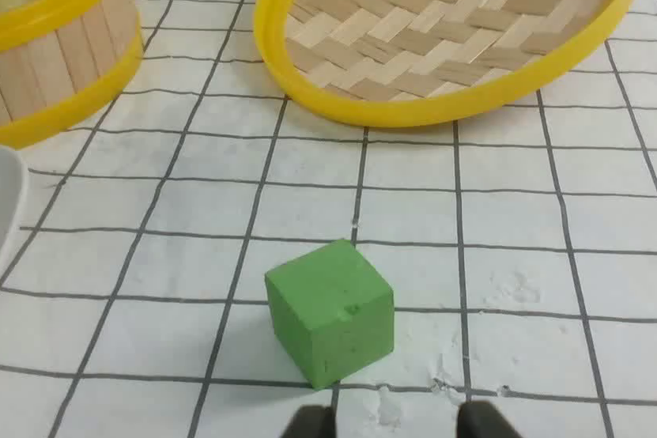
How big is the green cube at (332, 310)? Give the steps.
Real size ≈ 4.5 cm
Edges: (302, 254), (363, 367)
Size in pixels = √((363 - 302)² + (367 - 254)²) = 128 px
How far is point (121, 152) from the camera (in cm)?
34.8
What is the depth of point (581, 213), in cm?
30.9
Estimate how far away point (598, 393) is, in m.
0.242
